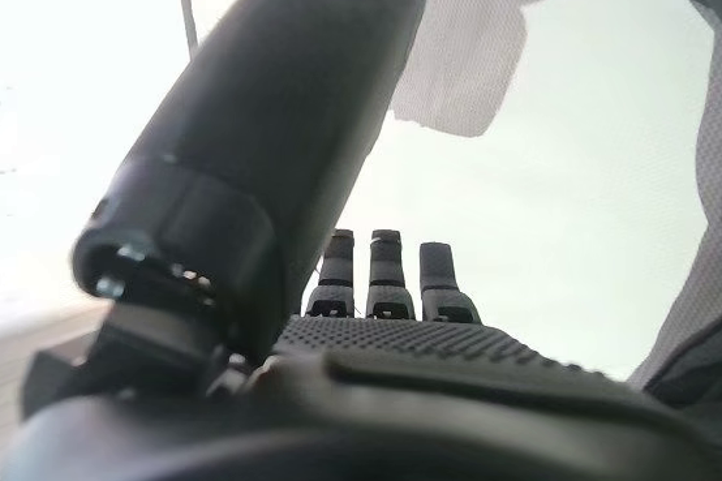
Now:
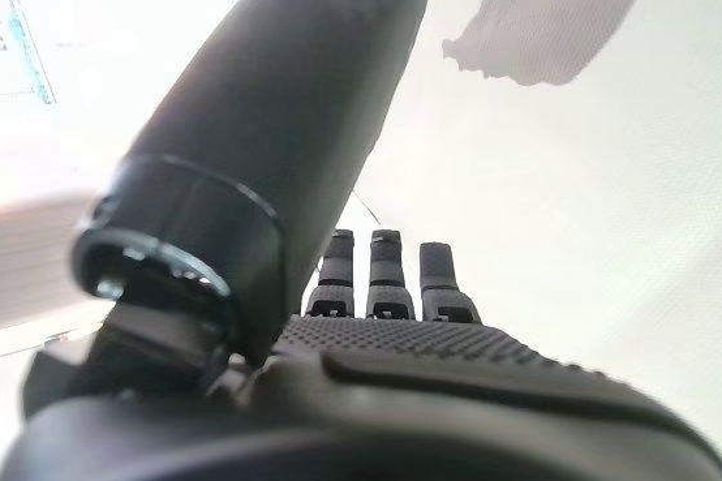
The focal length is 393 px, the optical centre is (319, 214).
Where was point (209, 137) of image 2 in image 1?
on the gripper
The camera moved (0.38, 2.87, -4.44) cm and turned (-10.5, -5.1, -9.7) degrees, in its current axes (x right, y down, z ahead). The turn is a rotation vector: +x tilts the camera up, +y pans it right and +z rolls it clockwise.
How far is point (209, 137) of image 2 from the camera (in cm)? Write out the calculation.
In image 1: it moves with the camera, so can't triangulate
Estimated depth ~ 5.1 cm
